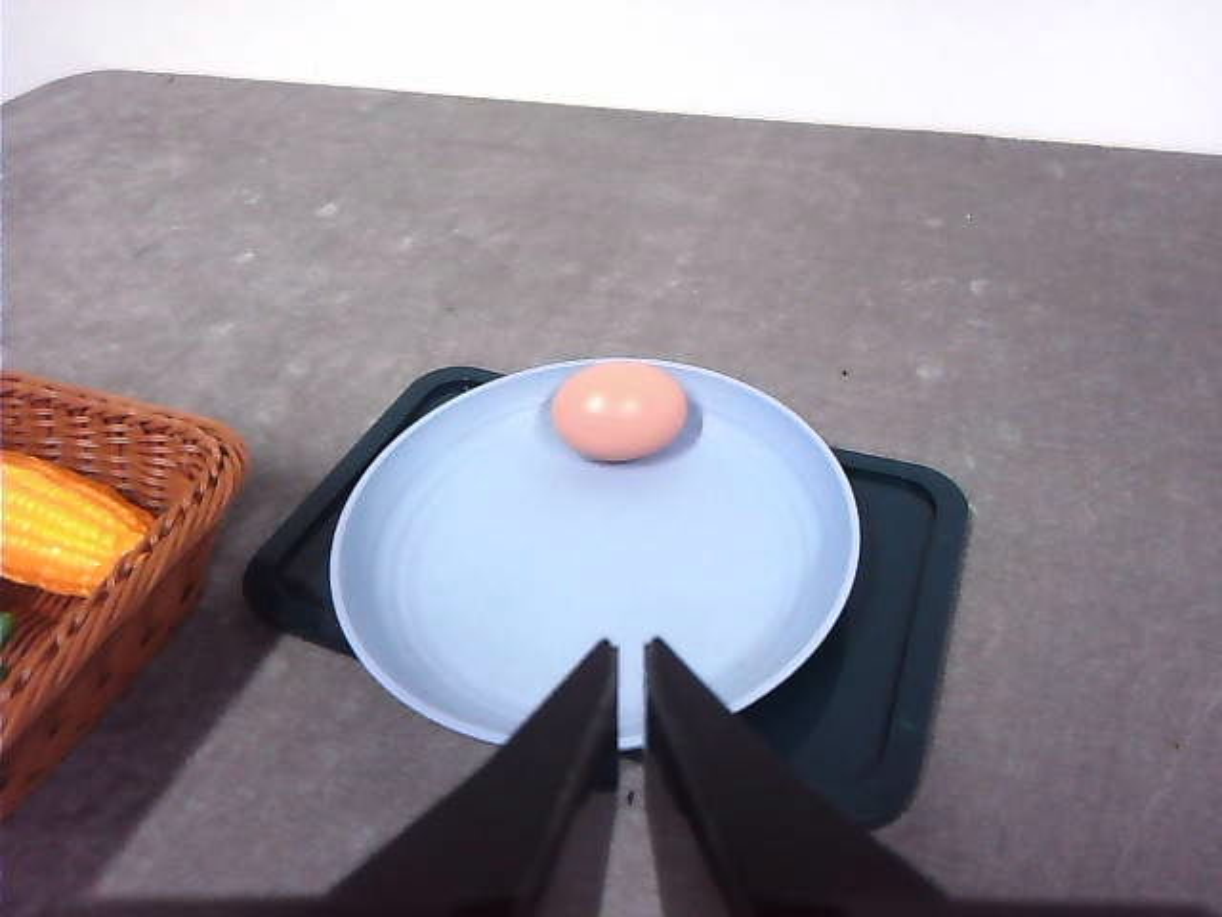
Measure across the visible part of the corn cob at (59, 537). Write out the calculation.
Actual span ≈ 4.5 cm
Opposite edges: (44, 588), (79, 475)
Span in pixels = √((79 - 44)² + (588 - 475)²) = 118 px
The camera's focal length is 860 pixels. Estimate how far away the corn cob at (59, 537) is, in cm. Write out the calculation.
Depth = focal length · actual span / span in pixels = 860 · 4.5 / 118 = 32.8 cm
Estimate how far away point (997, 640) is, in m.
0.315
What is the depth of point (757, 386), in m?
0.428
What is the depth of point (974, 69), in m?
0.585
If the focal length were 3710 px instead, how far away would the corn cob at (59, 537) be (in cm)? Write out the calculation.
Depth = focal length · actual span / span in pixels = 3710 · 4.5 / 118 = 141.5 cm
